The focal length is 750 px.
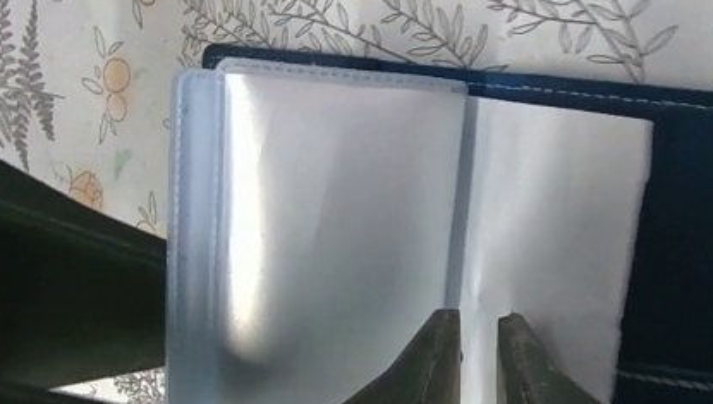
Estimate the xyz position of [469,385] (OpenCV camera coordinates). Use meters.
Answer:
(0.024, 0.039, 0.154)

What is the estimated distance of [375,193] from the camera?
0.148m

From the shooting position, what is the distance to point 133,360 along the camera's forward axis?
167 mm

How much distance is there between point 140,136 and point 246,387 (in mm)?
121

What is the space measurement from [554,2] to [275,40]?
0.266 feet

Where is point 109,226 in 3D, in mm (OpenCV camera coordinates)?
(-47, 5, 153)

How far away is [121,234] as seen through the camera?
0.153 metres

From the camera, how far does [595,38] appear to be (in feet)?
0.508

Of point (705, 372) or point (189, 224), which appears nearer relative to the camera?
point (705, 372)

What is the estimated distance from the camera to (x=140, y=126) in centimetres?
24.7

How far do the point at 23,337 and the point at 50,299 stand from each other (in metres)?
0.014

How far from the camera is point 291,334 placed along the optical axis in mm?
151

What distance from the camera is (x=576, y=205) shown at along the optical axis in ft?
0.431

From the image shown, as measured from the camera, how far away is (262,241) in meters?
0.147

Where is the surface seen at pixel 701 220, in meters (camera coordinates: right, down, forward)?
(0.062, 0.003, 0.125)

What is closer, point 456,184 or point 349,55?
point 456,184

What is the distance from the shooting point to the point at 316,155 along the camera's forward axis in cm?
14.5

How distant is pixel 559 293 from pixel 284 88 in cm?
6.5

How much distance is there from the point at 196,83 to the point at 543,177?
0.228 ft

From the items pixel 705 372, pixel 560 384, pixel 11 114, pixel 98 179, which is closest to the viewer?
pixel 560 384

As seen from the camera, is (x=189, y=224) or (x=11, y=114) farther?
(x=11, y=114)

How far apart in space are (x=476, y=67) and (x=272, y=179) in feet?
0.191

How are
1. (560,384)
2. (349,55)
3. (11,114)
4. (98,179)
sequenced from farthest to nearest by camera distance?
(11,114), (98,179), (349,55), (560,384)
